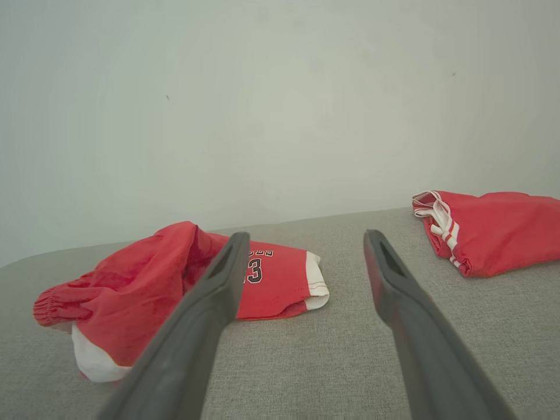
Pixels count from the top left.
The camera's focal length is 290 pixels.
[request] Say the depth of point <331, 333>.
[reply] 24.2 centimeters.
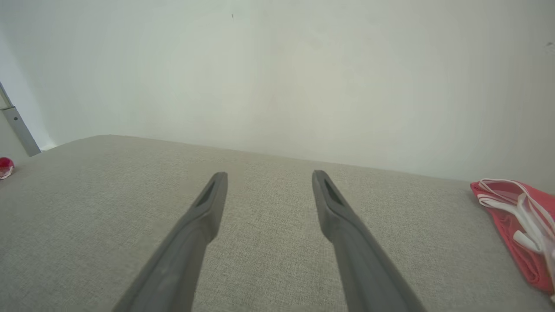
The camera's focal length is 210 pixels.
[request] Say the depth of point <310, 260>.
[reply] 19.1 centimeters.
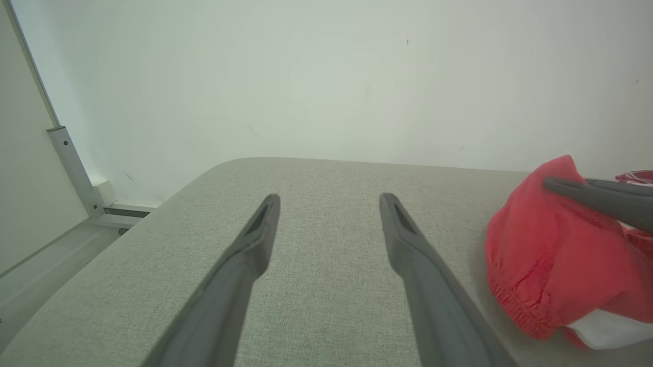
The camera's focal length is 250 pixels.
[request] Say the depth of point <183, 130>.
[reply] 72.9 centimeters.
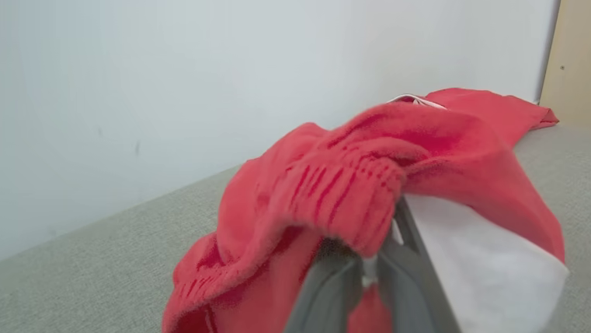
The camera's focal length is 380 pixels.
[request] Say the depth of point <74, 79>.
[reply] 48.4 centimeters.
